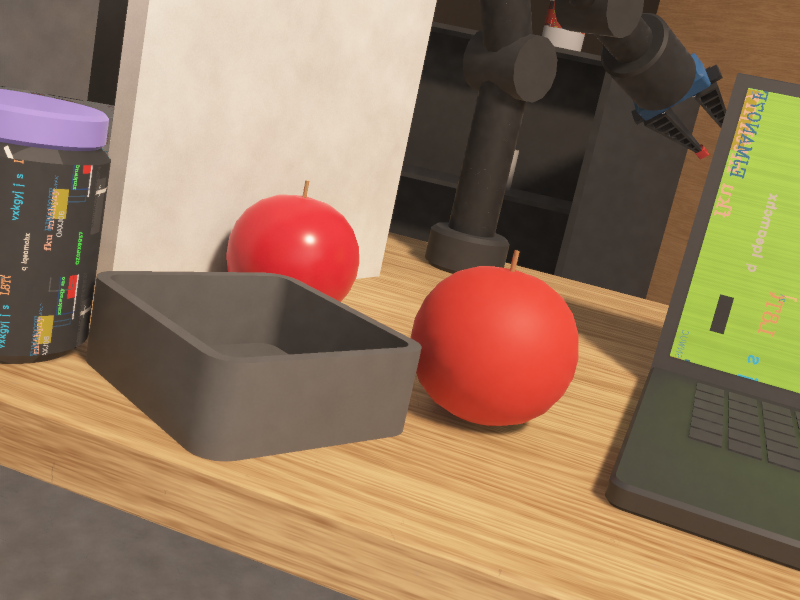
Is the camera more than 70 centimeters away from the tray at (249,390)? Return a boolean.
false

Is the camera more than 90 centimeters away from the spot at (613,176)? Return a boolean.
true

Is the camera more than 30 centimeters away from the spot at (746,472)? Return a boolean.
true

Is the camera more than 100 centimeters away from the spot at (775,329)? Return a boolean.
false

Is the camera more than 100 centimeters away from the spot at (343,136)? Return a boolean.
false

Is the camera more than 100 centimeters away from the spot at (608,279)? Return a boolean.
true

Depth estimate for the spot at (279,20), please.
It's roughly 54 centimeters from the lens.

